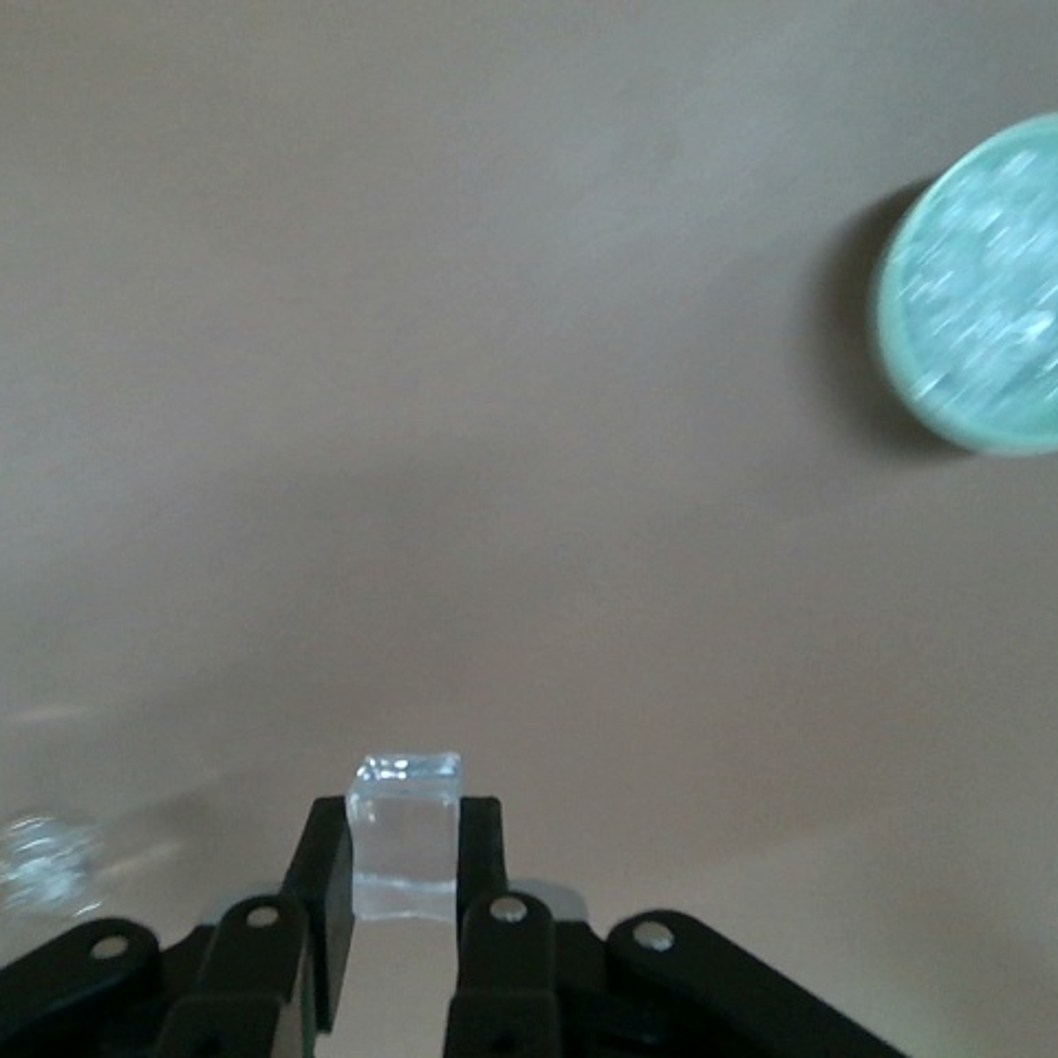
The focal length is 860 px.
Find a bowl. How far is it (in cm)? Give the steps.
Location: (1028, 283)
Edges: (1015, 124), (1015, 455)
Size in pixels = 455 - 124 = 331 px
True size ~ 13.9 cm
Depth = focal length * true size / size in pixels = 860 * 13.9 / 331 = 36.1 cm
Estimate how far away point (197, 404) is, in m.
0.432
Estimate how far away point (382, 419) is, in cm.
43.1
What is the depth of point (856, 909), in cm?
48.3
